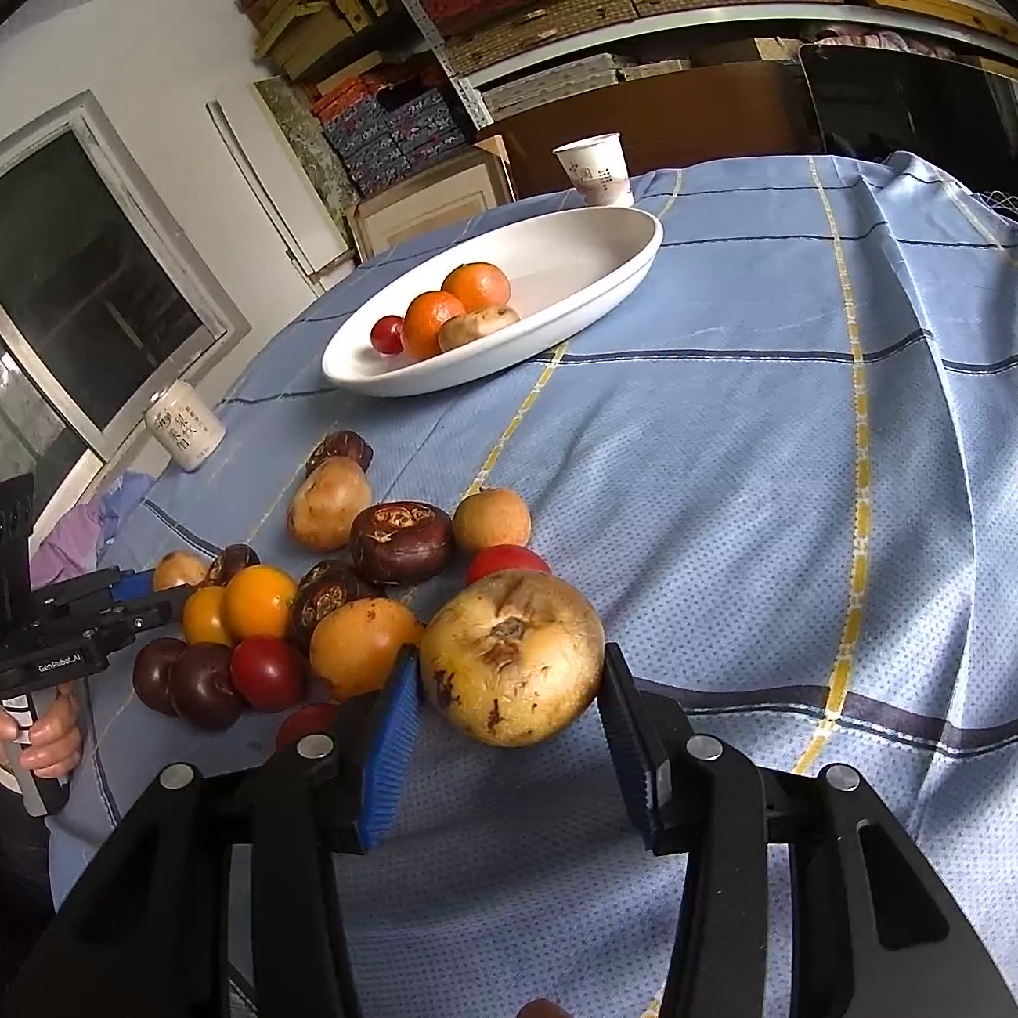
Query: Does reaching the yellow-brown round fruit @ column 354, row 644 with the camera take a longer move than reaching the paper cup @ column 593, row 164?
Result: No.
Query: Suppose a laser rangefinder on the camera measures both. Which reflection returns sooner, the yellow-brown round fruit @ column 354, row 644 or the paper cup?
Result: The yellow-brown round fruit.
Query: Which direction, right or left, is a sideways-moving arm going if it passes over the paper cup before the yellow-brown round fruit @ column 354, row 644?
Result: Left.
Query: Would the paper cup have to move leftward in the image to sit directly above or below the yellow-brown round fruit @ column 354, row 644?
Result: Yes.
